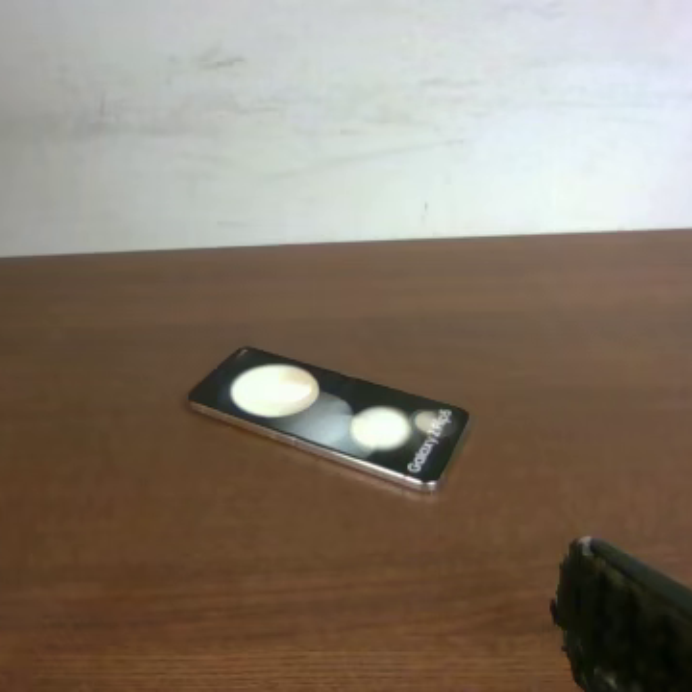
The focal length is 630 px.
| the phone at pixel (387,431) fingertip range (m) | 0.28 |
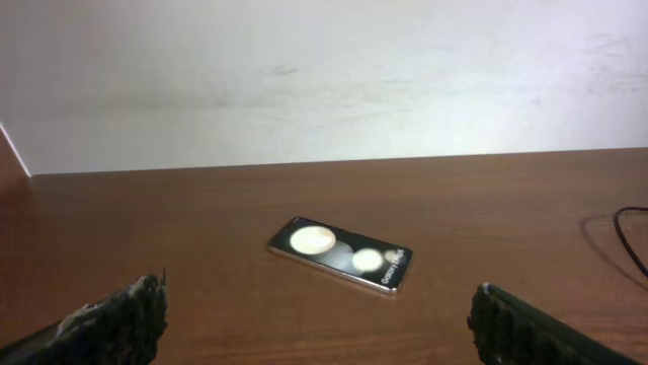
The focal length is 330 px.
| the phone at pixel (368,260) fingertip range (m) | 0.29 |
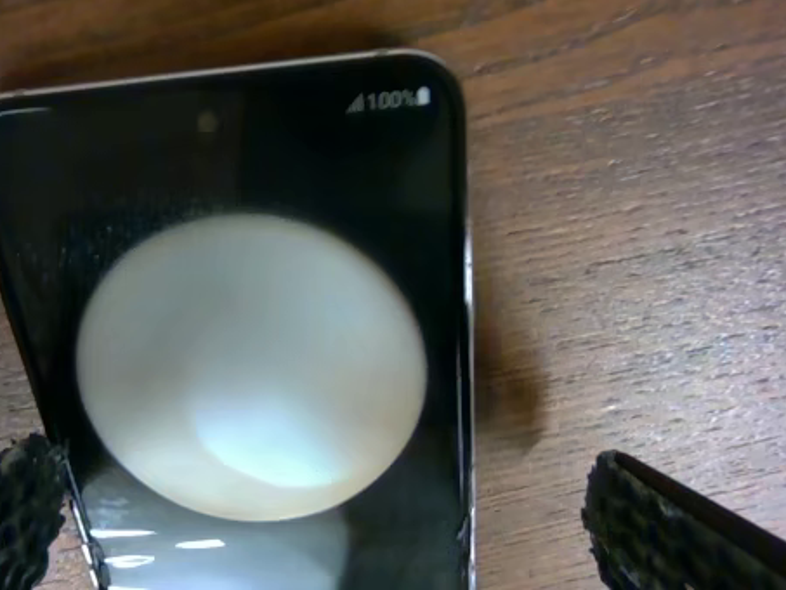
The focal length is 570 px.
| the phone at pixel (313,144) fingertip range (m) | 0.05 |
